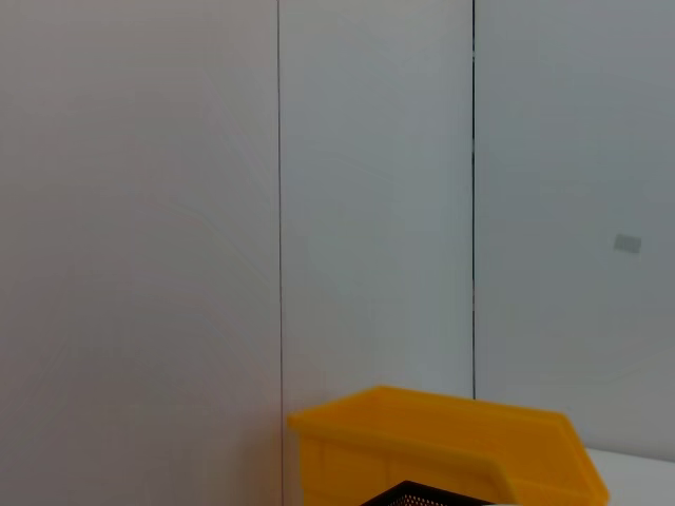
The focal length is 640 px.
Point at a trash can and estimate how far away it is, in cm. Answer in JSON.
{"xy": [443, 448], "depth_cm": 44.4}
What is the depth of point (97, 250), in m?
0.44
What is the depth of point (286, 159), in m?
0.59
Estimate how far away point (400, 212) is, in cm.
75.5
